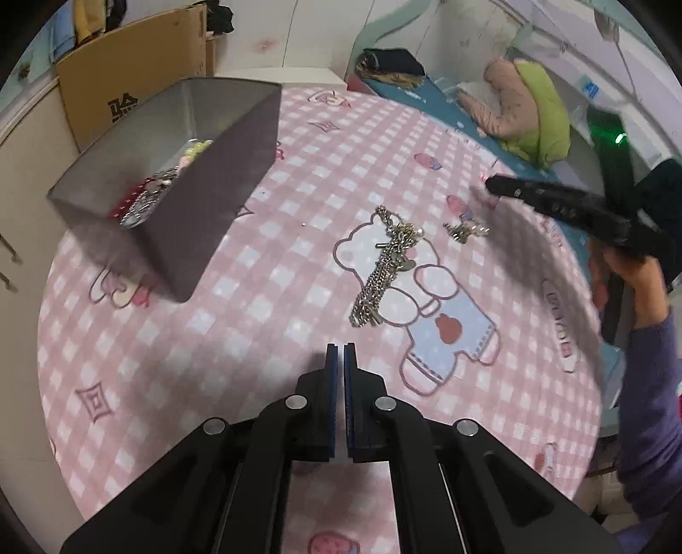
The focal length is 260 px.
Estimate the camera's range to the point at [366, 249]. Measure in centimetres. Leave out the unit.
17
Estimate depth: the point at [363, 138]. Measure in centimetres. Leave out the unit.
24
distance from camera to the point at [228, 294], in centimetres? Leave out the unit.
14
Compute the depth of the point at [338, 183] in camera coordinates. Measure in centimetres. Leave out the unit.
20
